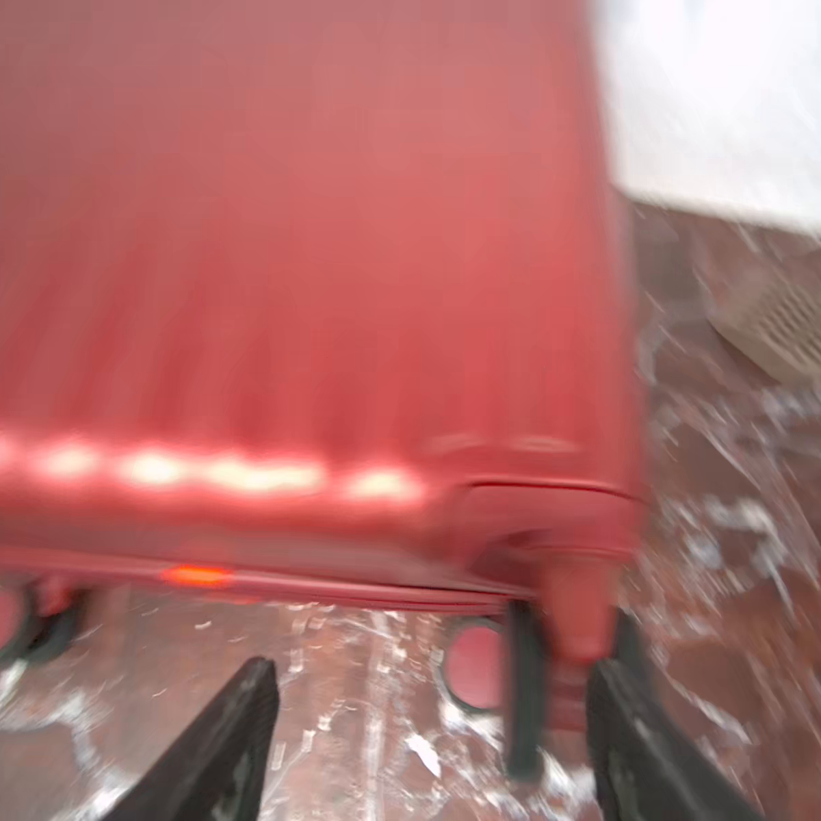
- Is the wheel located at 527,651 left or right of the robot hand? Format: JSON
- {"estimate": "right"}
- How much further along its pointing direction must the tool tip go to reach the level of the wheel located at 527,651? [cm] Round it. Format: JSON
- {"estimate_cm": 5}
